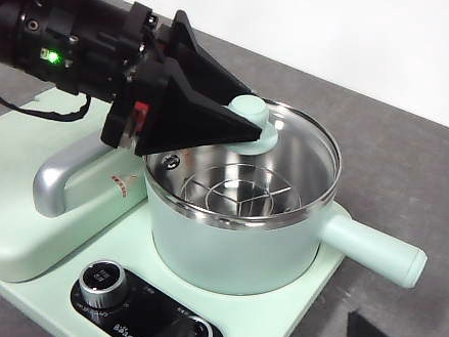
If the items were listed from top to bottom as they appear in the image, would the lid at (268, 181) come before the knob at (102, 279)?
yes
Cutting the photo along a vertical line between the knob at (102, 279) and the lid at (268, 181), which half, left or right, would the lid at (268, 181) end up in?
right
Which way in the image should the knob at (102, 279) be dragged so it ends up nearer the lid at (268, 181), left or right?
right
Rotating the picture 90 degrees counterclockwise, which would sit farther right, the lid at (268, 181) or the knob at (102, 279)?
the knob
